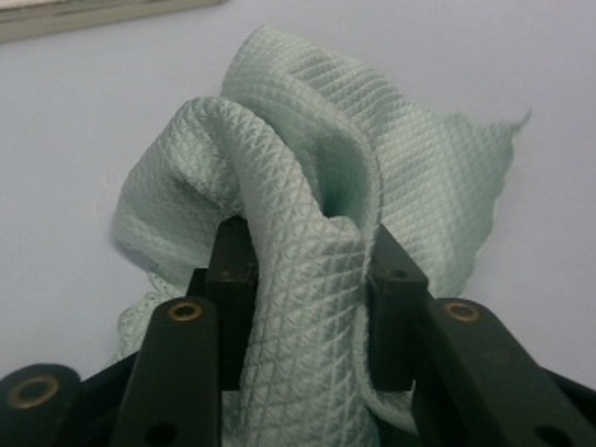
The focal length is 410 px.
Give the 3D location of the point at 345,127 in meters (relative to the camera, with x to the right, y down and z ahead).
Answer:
(0.010, -0.021, 0.090)

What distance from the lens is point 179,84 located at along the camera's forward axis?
153mm

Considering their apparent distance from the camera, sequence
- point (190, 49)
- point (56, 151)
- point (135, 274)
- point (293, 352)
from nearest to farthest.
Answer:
point (293, 352), point (135, 274), point (56, 151), point (190, 49)

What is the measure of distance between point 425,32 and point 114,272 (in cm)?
15.5

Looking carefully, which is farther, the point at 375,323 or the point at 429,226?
the point at 429,226

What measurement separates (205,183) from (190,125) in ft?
0.047

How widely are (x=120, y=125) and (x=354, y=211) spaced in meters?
0.099

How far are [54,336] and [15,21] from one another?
12.8 centimetres

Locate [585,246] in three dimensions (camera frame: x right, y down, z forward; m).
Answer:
(0.091, 0.007, 0.136)

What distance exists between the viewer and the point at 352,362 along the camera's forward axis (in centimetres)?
7.4

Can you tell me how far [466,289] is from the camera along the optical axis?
111mm

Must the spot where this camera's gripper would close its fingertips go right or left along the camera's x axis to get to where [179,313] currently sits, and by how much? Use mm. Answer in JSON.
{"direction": "left", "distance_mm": 19}

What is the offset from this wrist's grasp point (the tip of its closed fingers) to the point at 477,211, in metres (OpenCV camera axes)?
(0.052, -0.010, 0.006)

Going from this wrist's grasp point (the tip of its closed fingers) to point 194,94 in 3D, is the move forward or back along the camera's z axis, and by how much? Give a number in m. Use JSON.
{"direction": "forward", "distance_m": 0.039}

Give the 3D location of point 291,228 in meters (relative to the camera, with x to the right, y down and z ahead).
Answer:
(-0.001, 0.001, 0.077)

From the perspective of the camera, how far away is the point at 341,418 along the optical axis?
6.9 centimetres

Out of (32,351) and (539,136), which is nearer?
(32,351)

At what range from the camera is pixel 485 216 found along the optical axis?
0.120 meters

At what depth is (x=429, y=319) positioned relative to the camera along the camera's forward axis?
70mm

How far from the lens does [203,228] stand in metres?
0.098

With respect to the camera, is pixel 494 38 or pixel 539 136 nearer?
pixel 539 136

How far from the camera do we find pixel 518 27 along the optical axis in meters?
0.179

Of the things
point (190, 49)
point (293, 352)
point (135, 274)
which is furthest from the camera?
point (190, 49)

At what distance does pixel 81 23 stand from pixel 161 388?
167 millimetres

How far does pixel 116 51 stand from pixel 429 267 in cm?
14.3

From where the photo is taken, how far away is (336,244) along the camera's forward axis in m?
0.076

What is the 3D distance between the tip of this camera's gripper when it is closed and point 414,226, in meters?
0.033
